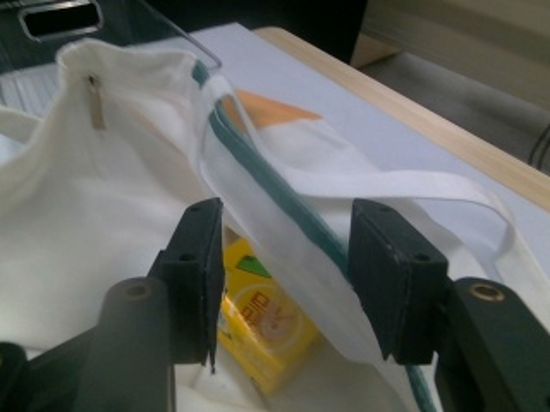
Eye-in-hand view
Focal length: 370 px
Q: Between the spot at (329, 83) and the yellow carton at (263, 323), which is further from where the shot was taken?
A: From the camera's viewpoint, the farther of the yellow carton at (263, 323) and the spot at (329, 83) is the spot at (329, 83).
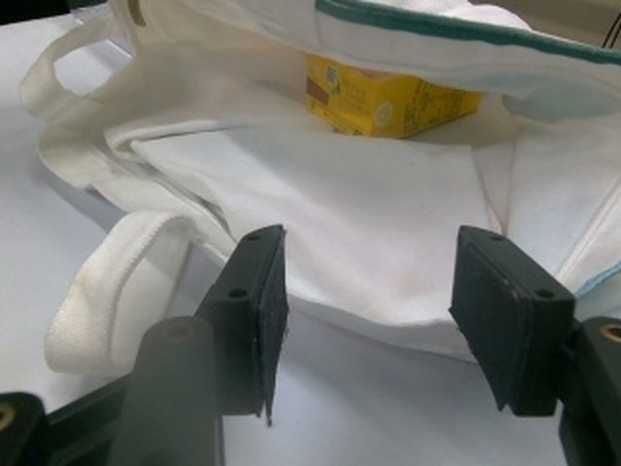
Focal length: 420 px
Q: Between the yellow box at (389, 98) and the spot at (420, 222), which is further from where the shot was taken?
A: From the camera's viewpoint, the farther of the spot at (420, 222) and the yellow box at (389, 98) is the yellow box at (389, 98).
